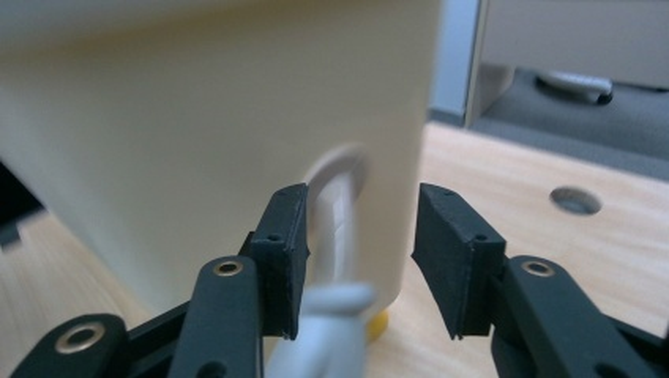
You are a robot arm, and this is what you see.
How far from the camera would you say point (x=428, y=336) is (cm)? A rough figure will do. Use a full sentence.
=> From the lens, point (x=428, y=336) is about 28 cm away.
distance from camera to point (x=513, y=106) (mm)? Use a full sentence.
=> The depth of point (x=513, y=106) is 1747 mm.
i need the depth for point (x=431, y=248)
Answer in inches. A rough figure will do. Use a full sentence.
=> From the viewpoint of this photo, point (x=431, y=248) is 4 in away.
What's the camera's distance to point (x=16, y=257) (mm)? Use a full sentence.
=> The range from the camera to point (x=16, y=257) is 418 mm.
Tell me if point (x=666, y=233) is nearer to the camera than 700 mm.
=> yes
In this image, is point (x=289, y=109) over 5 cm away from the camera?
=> yes
